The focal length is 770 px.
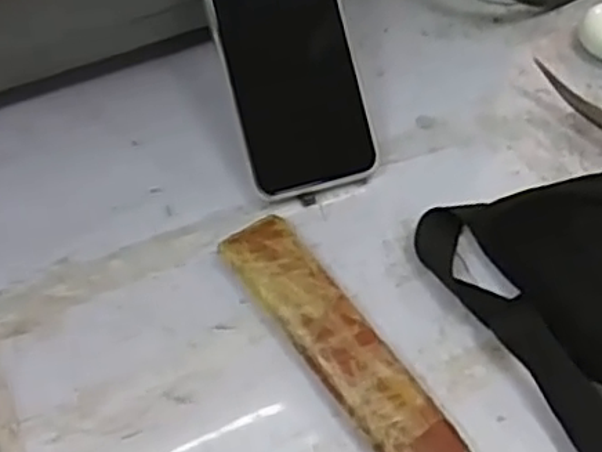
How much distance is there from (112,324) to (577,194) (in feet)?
0.793

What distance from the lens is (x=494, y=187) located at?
1.484 ft

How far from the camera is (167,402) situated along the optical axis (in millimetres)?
375

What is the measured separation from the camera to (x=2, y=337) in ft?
1.274

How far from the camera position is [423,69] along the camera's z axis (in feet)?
1.637

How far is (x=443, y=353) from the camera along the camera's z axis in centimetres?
39.4

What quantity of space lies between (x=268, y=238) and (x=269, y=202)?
34mm

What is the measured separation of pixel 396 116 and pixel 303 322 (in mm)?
163

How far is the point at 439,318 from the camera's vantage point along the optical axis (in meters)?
0.405

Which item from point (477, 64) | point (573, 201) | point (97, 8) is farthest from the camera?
point (477, 64)

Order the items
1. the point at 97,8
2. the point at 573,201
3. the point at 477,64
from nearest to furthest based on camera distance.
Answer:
the point at 573,201
the point at 97,8
the point at 477,64

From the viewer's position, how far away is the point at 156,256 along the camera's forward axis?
1.370ft

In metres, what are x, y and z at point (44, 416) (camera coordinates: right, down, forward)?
(-0.123, 0.091, 0.368)

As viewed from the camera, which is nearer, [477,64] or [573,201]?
[573,201]

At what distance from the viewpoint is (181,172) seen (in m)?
0.448

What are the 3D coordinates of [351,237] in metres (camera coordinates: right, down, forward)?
(0.027, 0.006, 0.430)

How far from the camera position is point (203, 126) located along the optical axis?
463 mm

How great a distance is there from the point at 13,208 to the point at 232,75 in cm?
14.5

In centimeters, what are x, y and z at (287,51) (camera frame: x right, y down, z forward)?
(-0.8, -9.9, 43.4)

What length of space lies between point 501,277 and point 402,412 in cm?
9.9

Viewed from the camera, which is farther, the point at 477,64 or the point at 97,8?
the point at 477,64

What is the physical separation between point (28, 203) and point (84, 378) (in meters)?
0.114
